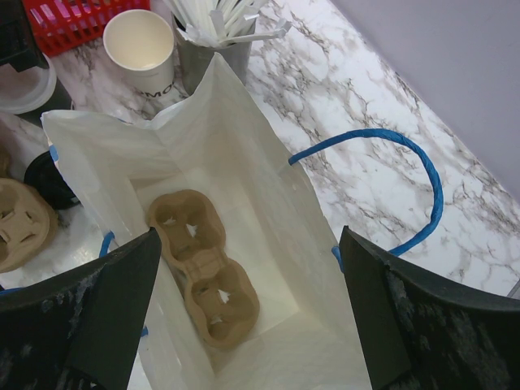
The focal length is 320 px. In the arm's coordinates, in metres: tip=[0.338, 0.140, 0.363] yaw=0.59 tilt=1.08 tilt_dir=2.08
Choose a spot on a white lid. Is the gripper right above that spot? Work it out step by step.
White lid: at (26, 89)
Where the gripper would land: (225, 254)
Gap right in the picture ≈ -0.239 m
Gap up in the picture ≈ 0.190 m
Picture right, in the arm's axes = (cos(yaw), sin(yaw)) = (cos(0.59), sin(0.59)) = (0.831, 0.556)
Picture up, in the arm's axes = (-sin(yaw), cos(yaw)) = (-0.556, 0.831)
Move = gap right * picture right + gap up * picture up = -0.239 * (0.831, 0.556) + 0.190 * (-0.556, 0.831) = (-0.304, 0.025) m
Goal = tip + move = (0.338, 0.140) + (-0.304, 0.025) = (0.034, 0.165) m
Distance to move = sqrt((-0.304)^2 + 0.025^2) = 0.305 m
Lined up (within 0.02 m)? 0.305 >= 0.02, so no
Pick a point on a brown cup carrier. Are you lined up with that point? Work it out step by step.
Brown cup carrier: at (221, 300)
Where the gripper would land: (225, 254)
Gap right in the picture ≈ -0.004 m
Gap up in the picture ≈ -0.066 m
Picture right, in the arm's axes = (cos(yaw), sin(yaw)) = (cos(0.59), sin(0.59)) = (0.831, 0.556)
Picture up, in the arm's axes = (-sin(yaw), cos(yaw)) = (-0.556, 0.831)
Move = gap right * picture right + gap up * picture up = -0.004 * (0.831, 0.556) + (-0.066) * (-0.556, 0.831) = (0.033, -0.057) m
Goal = tip + move = (0.338, 0.140) + (0.033, -0.057) = (0.371, 0.083) m
Distance to move = sqrt(0.033^2 + (-0.057)^2) = 0.066 m
Lined up (within 0.02 m)? 0.066 >= 0.02, so no
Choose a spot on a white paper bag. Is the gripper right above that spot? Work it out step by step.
White paper bag: at (248, 166)
Where the gripper would land: (225, 254)
Gap right in the picture ≈ 0.018 m
Gap up in the picture ≈ 0.089 m
Picture right, in the arm's axes = (cos(yaw), sin(yaw)) = (cos(0.59), sin(0.59)) = (0.831, 0.556)
Picture up, in the arm's axes = (-sin(yaw), cos(yaw)) = (-0.556, 0.831)
Move = gap right * picture right + gap up * picture up = 0.018 * (0.831, 0.556) + 0.089 * (-0.556, 0.831) = (-0.035, 0.084) m
Goal = tip + move = (0.338, 0.140) + (-0.035, 0.084) = (0.303, 0.224) m
Distance to move = sqrt((-0.035)^2 + 0.084^2) = 0.091 m
Lined up (within 0.02 m)? 0.091 >= 0.02, so no
